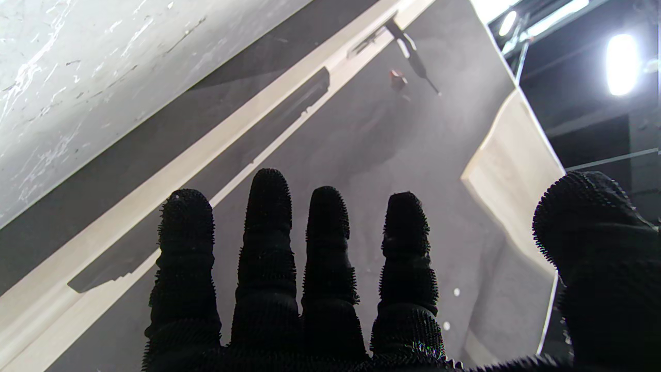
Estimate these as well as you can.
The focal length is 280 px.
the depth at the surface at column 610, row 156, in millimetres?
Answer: Somewhere near 2650 millimetres.
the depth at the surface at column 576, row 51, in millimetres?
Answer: Somewhere near 2774 millimetres.
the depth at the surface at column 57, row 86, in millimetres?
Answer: Somewhere near 252 millimetres.
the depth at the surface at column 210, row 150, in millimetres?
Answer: Somewhere near 499 millimetres.
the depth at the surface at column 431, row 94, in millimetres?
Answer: Somewhere near 808 millimetres.
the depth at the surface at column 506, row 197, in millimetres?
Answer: Somewhere near 916 millimetres.
